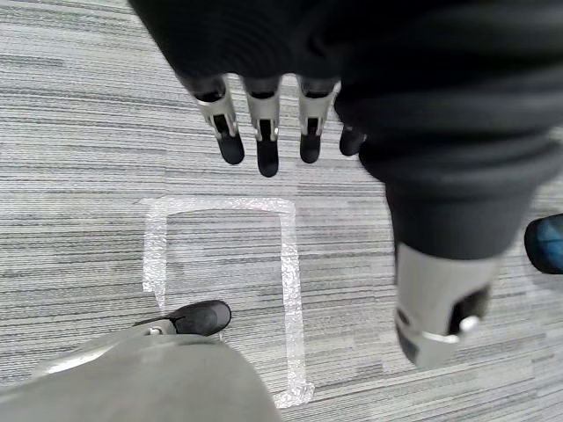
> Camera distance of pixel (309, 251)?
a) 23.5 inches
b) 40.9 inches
a)
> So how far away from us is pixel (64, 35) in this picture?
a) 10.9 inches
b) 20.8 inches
b)
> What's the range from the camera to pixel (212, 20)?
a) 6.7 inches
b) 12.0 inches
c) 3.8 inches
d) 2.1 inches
d)
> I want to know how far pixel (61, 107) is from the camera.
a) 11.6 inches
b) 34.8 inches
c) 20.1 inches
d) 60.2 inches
c)
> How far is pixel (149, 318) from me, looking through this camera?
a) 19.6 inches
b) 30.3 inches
a)
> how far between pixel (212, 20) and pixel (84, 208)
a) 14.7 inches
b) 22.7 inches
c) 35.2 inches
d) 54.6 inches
b)
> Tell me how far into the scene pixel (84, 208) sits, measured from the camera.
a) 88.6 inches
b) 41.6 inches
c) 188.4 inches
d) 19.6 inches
d)
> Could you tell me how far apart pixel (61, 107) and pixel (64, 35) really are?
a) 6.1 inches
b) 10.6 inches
a)
